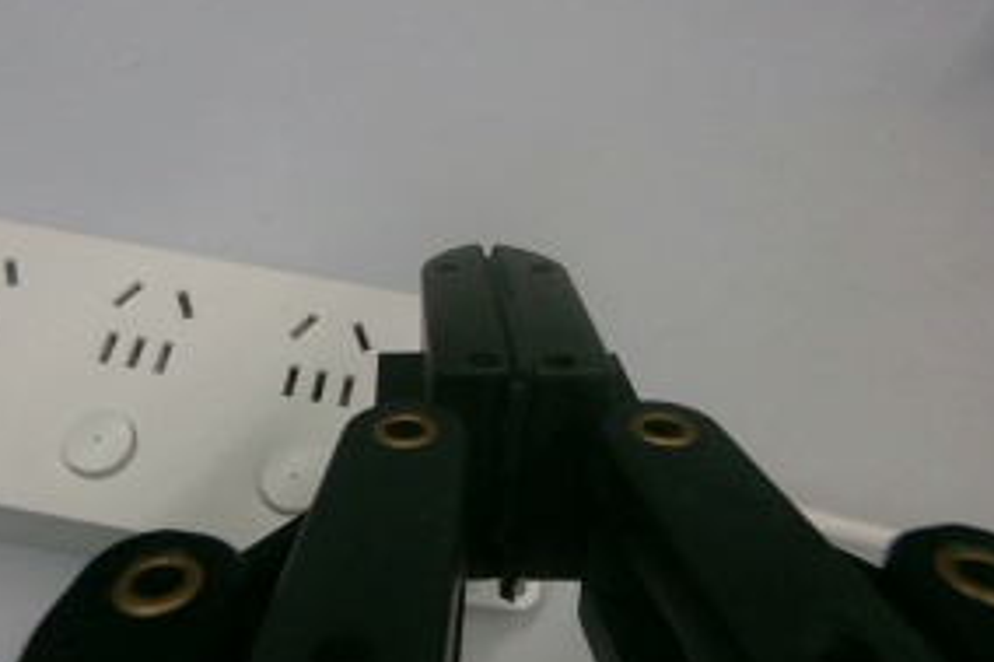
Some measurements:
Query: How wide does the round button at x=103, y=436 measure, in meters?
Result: Probably around 0.015 meters.
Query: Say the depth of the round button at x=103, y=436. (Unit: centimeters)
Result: Maybe 16.1 centimeters.
